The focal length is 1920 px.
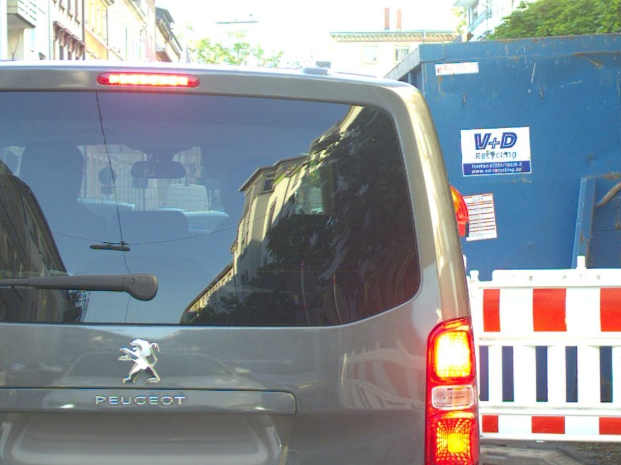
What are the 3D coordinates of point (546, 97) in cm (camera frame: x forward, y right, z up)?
(1231, 153, 86)

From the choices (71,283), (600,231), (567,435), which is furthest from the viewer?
(600,231)

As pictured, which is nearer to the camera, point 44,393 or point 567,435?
point 44,393

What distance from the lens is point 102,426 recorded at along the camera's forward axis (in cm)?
479

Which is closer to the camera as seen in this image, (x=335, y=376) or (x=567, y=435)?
(x=335, y=376)

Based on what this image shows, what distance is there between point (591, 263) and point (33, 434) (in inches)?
305

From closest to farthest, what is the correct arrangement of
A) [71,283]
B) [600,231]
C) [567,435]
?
1. [71,283]
2. [567,435]
3. [600,231]

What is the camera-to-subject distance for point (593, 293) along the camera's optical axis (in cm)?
1088

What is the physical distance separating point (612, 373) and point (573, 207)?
1102mm

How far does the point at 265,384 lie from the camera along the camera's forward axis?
191 inches

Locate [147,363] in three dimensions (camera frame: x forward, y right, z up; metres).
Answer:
(4.72, -0.40, -0.32)

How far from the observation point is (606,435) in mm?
10820

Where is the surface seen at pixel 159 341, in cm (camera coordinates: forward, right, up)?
(478, -37, -27)

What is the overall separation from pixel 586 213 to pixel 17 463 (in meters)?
7.91

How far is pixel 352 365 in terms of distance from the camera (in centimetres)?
484

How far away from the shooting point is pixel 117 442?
4.76 m

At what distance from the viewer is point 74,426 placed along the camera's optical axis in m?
4.81

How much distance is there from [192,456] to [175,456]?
0.04 metres

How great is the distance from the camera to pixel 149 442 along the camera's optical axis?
4808 mm

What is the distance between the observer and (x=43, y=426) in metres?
4.78

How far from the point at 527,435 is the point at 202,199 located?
6510 millimetres

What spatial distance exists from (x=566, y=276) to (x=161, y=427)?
754cm
